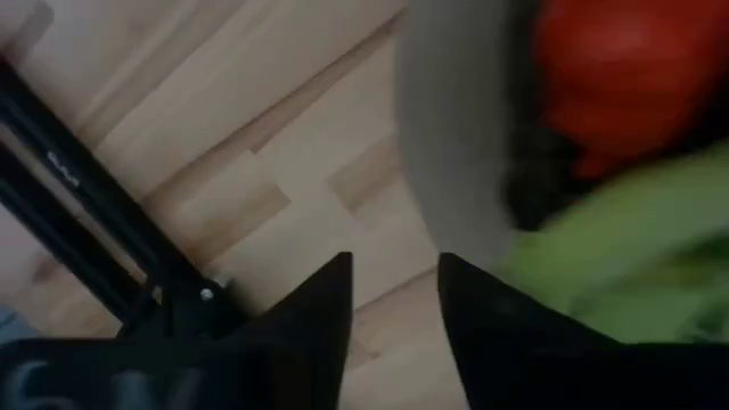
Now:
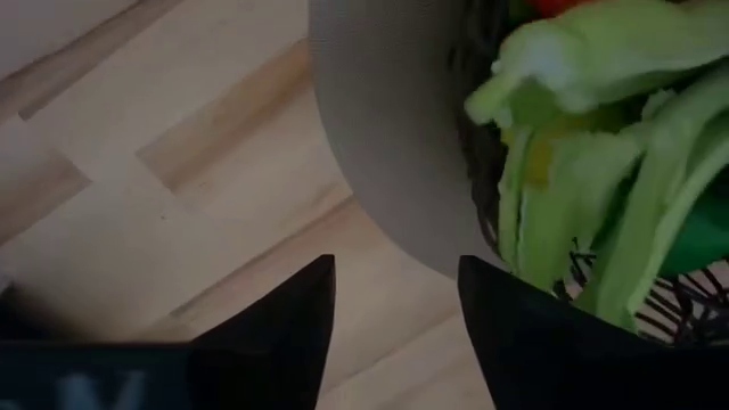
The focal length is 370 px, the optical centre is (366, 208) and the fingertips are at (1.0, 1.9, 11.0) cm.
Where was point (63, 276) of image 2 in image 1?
[264, 275]
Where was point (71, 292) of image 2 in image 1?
[268, 288]
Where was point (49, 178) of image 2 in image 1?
[263, 198]
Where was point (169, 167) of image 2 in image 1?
[350, 193]
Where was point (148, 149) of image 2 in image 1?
[335, 177]
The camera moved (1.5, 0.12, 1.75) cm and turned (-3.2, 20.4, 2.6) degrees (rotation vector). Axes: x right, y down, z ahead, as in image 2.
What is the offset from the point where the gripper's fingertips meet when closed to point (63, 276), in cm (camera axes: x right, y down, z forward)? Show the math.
Match in image 1: (264, 275)
Lens distortion: too large to triangulate
Estimated depth ≈ 22.0 cm
Right of the camera ≈ -18.3 cm
Down from the camera ≈ 4.1 cm
Offset = (right, down, depth) − fingertips = (-18.3, 4.1, 22.0) − (1.0, 1.9, 11.0) = (-19.3, 2.2, 11.0) cm
Between the fingers? no
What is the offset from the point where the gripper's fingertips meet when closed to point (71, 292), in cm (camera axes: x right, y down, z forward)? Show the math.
Match in image 1: (268, 288)
Lens distortion: too large to triangulate
Estimated depth ≈ 22.5 cm
Right of the camera ≈ -18.3 cm
Down from the camera ≈ 5.2 cm
Offset = (right, down, depth) − fingertips = (-18.3, 5.2, 22.5) − (1.0, 1.9, 11.0) = (-19.3, 3.3, 11.5) cm
Between the fingers? no
